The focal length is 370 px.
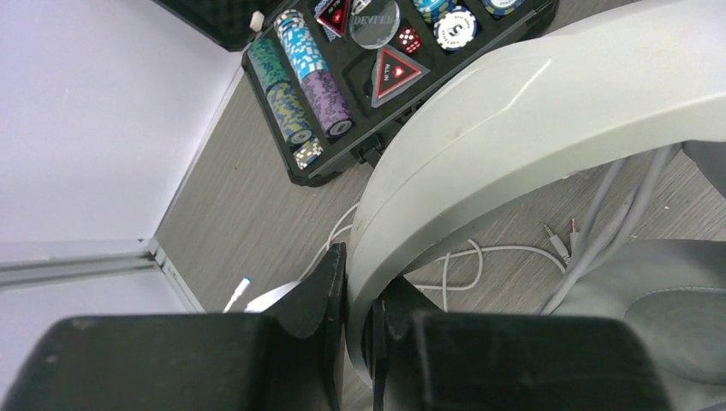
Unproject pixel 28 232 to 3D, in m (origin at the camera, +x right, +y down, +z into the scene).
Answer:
(-0.481, 0.035, 0.527)

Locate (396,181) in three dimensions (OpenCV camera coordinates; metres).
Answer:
(0.009, -0.007, 0.095)

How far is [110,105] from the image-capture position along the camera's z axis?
1.619 feet

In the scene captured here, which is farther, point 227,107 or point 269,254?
point 227,107

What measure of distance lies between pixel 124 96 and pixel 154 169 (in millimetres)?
139

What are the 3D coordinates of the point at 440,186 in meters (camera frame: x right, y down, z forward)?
(0.017, -0.005, 0.080)

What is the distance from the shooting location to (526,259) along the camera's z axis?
37.0 cm

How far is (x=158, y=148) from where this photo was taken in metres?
0.59

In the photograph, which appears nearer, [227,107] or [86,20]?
[86,20]

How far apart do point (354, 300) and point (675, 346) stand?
0.15 metres

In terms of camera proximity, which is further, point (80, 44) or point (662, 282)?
point (80, 44)

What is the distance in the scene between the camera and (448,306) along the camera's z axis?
407 mm

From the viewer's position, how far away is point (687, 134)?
0.06 meters

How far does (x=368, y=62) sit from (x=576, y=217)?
0.885ft

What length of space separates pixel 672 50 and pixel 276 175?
0.50 meters

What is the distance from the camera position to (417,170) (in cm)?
8.9

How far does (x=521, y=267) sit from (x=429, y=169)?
329mm

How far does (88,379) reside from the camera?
0.03m

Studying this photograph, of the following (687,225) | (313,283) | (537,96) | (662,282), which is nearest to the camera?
(537,96)

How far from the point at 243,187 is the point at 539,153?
54.1 cm

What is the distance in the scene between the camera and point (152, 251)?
0.69 metres

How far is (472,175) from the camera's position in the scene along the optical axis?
0.241ft

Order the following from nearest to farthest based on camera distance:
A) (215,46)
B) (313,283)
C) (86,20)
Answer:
(313,283) → (86,20) → (215,46)
